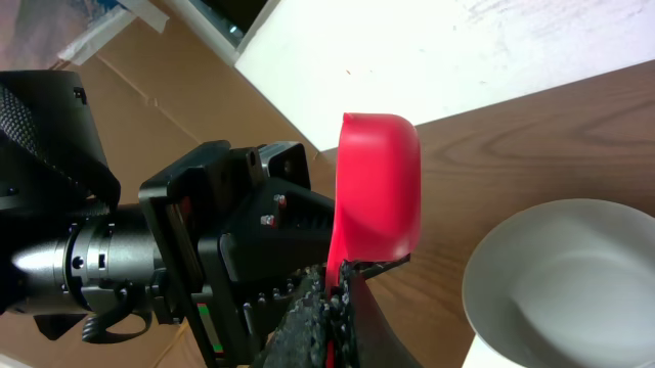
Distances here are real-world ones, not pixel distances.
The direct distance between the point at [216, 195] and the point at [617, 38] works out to 474 millimeters.
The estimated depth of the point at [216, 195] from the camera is 146 millimeters.
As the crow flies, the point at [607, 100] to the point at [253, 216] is 431 millimeters.
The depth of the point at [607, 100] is 372 millimeters.
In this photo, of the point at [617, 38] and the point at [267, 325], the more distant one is the point at [617, 38].
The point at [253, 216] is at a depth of 147 millimeters.
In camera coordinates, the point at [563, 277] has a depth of 239 millimeters.
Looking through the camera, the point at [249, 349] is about 148 millimeters away.
